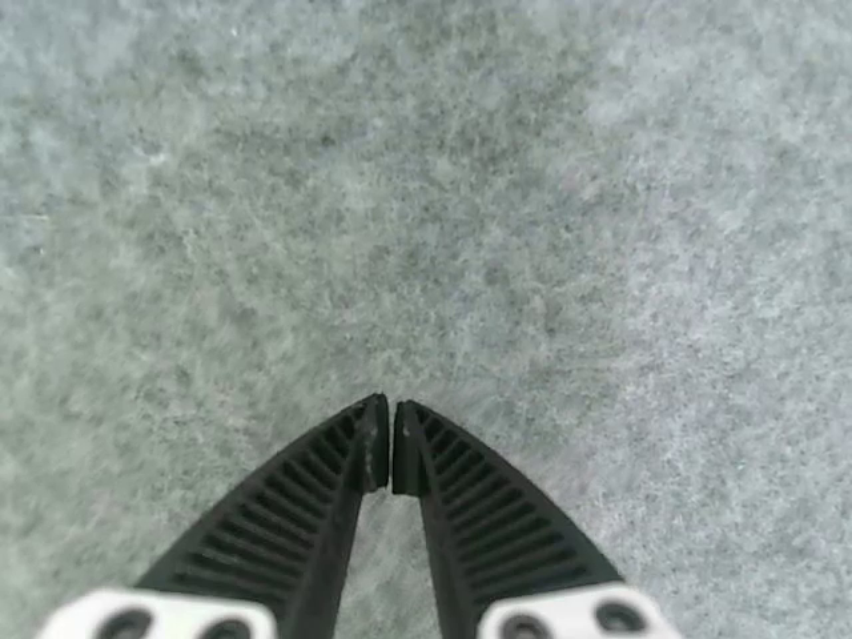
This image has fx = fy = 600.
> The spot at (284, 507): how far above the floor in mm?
38 mm
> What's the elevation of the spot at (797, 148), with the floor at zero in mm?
0 mm
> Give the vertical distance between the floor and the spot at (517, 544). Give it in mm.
48 mm
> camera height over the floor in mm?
130 mm
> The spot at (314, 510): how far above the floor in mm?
37 mm
